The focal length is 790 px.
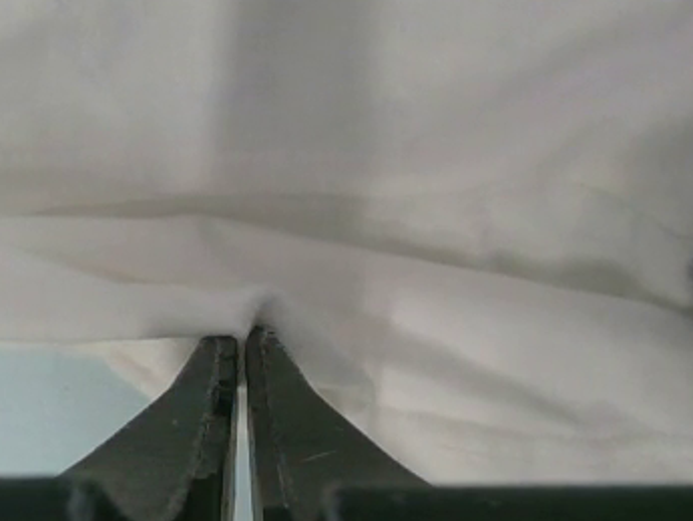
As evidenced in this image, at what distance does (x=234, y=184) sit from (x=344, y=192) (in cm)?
2.3

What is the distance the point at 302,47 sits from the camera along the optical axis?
5.97 inches

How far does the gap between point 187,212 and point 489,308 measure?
0.225 feet

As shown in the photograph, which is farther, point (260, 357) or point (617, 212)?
point (617, 212)

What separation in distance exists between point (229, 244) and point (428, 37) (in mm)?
60

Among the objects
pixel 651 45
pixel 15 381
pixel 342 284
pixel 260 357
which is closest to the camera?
pixel 260 357

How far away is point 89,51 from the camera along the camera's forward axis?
15.1cm

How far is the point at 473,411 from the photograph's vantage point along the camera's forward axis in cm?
18.8

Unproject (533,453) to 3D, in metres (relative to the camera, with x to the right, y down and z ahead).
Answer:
(0.043, 0.045, 0.192)

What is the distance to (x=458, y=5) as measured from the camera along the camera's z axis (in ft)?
0.48

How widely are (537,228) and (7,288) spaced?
114 millimetres

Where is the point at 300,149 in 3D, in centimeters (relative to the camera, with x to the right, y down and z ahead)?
(-1.0, -2.3, 16.2)

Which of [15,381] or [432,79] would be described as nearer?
[432,79]

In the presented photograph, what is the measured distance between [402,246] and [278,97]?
42 millimetres

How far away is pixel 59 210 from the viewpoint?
171 millimetres

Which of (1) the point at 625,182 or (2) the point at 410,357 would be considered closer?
(1) the point at 625,182

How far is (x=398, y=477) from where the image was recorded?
3.11 inches

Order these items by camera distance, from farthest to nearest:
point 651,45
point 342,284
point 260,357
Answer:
point 342,284, point 651,45, point 260,357

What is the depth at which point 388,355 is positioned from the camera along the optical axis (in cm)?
18.2

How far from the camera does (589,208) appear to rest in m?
0.17

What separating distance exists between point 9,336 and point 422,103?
102mm

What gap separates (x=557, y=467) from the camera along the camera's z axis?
193mm

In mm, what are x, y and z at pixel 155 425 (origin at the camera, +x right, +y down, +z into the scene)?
(-23, 20, 93)
